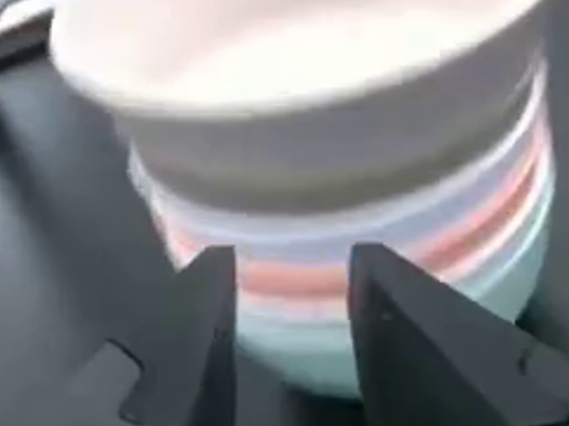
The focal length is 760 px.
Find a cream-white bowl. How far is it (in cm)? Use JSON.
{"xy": [299, 24], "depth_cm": 32.0}
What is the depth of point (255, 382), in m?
0.344
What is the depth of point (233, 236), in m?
0.232
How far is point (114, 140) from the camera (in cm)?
56.6
